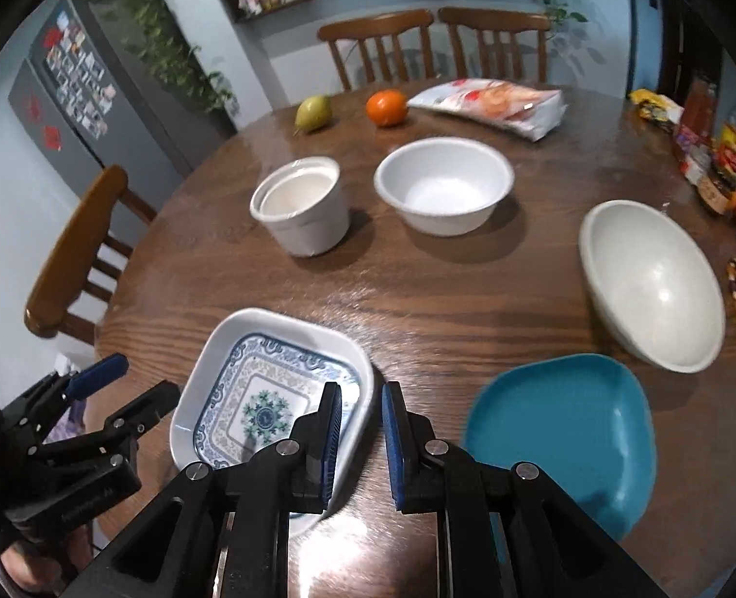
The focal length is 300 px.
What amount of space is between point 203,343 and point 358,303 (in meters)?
0.159

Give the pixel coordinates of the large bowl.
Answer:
(652, 282)

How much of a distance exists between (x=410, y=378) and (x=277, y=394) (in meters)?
0.098

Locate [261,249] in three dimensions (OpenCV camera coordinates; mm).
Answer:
(-114, -54, 306)

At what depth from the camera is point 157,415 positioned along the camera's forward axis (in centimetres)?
12.6

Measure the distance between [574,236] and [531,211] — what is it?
1.93 inches

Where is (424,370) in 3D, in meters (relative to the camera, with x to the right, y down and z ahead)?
(0.039, 0.049, 0.199)

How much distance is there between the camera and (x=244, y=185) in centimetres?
40.0

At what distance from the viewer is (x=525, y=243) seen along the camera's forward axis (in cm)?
23.4

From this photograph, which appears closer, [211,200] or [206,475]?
[206,475]

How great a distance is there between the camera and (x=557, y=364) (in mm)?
155

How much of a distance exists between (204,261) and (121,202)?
446mm

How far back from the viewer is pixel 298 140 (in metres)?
0.437

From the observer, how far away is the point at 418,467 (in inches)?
2.83

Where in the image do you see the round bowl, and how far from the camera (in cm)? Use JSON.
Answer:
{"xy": [444, 185], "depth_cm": 27.9}

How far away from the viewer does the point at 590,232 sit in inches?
6.26

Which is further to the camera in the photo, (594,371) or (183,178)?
(183,178)

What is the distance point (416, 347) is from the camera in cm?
20.9

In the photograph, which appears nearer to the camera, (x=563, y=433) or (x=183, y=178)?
(x=563, y=433)

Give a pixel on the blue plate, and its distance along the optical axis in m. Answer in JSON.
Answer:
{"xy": [560, 433], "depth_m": 0.148}
